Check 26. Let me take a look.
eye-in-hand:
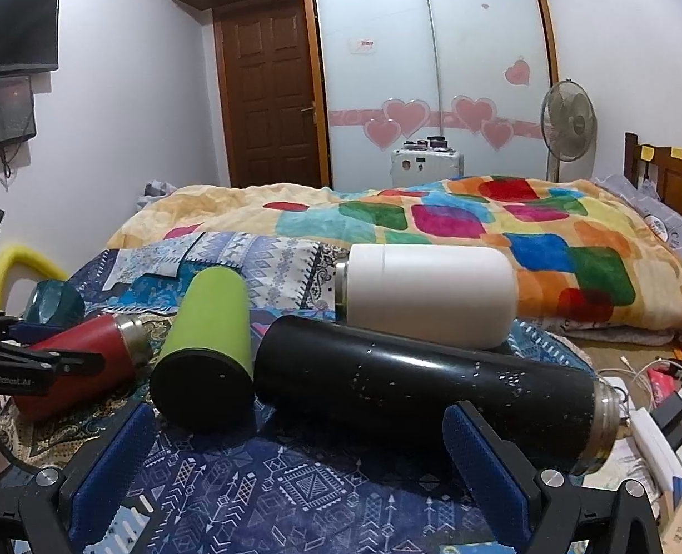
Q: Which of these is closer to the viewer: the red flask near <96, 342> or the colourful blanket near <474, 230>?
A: The red flask
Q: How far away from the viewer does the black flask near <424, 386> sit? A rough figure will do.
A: 154 mm
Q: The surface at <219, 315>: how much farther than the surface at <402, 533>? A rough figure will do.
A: 92 mm
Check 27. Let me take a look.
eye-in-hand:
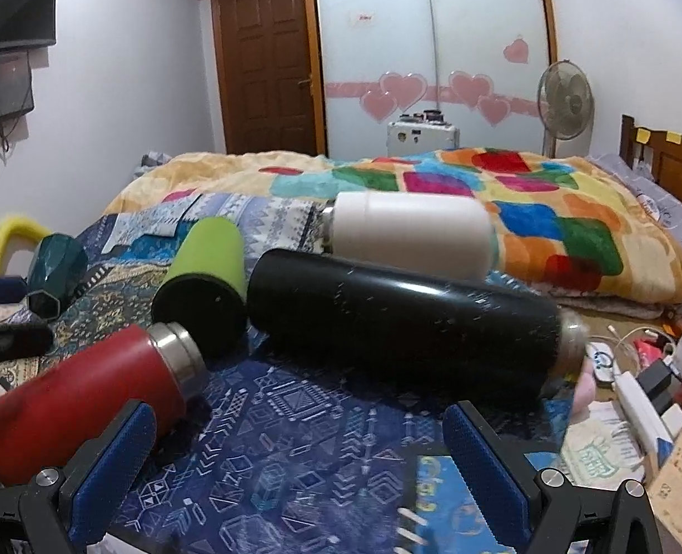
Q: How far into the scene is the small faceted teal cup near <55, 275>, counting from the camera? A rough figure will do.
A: 265 mm
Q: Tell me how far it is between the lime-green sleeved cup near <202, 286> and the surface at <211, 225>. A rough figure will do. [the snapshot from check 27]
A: 125 mm
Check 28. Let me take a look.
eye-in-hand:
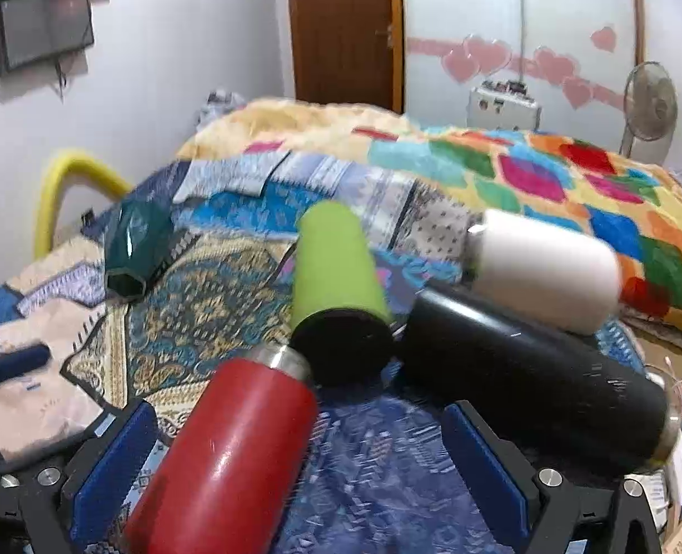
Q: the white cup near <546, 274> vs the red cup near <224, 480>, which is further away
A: The white cup
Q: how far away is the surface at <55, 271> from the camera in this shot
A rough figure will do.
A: 445 mm
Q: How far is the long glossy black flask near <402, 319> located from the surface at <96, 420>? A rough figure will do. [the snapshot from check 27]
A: 155 mm
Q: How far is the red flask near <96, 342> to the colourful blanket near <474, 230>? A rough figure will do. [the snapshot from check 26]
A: 691 mm
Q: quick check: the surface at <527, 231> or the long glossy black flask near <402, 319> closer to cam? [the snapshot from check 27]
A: The long glossy black flask near <402, 319>
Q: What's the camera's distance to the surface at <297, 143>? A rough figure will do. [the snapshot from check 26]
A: 2573 mm
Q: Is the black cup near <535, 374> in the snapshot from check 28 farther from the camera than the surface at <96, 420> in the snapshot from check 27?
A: Yes
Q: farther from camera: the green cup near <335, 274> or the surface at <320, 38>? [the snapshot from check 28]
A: The surface at <320, 38>
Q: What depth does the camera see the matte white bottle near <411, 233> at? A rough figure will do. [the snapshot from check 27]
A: 259 mm
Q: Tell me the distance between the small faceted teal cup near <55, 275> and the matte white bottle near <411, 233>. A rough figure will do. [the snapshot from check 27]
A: 346 mm
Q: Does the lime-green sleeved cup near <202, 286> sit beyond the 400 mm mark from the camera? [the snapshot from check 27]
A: No
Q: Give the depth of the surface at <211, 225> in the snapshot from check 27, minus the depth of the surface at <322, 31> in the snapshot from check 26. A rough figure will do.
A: -1409 mm
